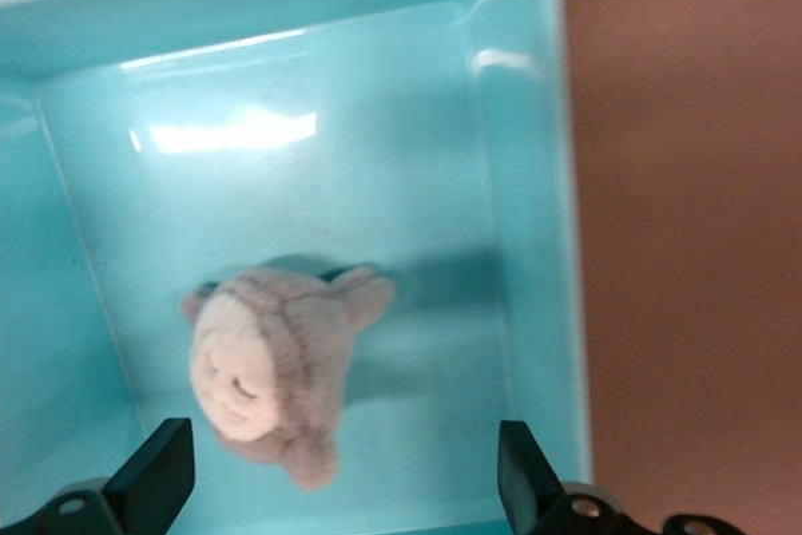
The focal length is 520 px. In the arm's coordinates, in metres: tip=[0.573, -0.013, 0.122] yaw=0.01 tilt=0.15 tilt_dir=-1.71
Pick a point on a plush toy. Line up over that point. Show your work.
Plush toy: pixel (274, 332)
Going straight down, the gripper lands at: (362, 331)
Gap right in the picture ≈ -0.035 m
Gap up in the picture ≈ 0.016 m
Picture right, in the arm's axes = (cos(yaw), sin(yaw)) = (cos(0.01), sin(0.01)) = (1.000, 0.010)
Picture up, in the arm's axes = (-sin(yaw), cos(yaw)) = (-0.010, 1.000)
Move = gap right × picture right + gap up × picture up = -0.035 × (1.000, 0.010) + 0.016 × (-0.010, 1.000) = (-0.035, 0.016) m
Goal = tip + move = (0.573, -0.013) + (-0.035, 0.016) = (0.538, 0.003) m
Length of the move = √((-0.035)² + 0.016²) = 0.038 m
Lined up before moving (within 0.02 m)? 0.038 ≥ 0.02, so no
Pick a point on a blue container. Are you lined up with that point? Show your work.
Blue container: pixel (318, 98)
Going straight down, the gripper lands at: (362, 331)
Gap right in the picture ≈ -0.020 m
Gap up in the picture ≈ 0.115 m
Picture right, in the arm's axes = (cos(yaw), sin(yaw)) = (cos(0.01), sin(0.01)) = (1.000, 0.010)
Picture up, in the arm's axes = (-sin(yaw), cos(yaw)) = (-0.010, 1.000)
Move = gap right × picture right + gap up × picture up = -0.020 × (1.000, 0.010) + 0.115 × (-0.010, 1.000) = (-0.021, 0.115) m
Goal = tip + move = (0.573, -0.013) + (-0.021, 0.115) = (0.552, 0.102) m
Length of the move = √((-0.021)² + 0.115²) = 0.117 m
Lined up (within 0.02 m)? 0.117 ≥ 0.02, so no
